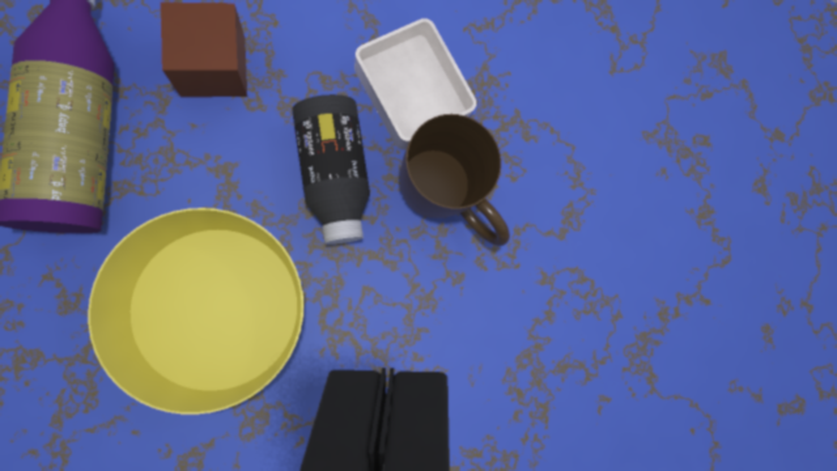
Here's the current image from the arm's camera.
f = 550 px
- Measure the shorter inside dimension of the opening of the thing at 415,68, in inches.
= 2.7
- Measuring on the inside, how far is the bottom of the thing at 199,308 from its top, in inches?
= 2.2
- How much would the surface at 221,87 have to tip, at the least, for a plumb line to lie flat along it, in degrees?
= 0
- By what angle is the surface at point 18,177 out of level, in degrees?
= 15
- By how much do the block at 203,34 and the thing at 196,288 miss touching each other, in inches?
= 4.1
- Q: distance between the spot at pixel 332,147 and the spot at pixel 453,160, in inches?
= 4.5
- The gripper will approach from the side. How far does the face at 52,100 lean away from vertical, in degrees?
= 75
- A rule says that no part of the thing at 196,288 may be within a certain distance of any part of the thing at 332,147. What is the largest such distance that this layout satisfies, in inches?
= 1.1
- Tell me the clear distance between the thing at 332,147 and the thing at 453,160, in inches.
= 1.0
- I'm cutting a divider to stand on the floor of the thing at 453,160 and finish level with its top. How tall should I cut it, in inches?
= 2.9
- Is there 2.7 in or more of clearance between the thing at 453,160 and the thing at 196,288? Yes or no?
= yes
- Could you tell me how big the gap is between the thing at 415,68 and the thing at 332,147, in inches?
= 0.7
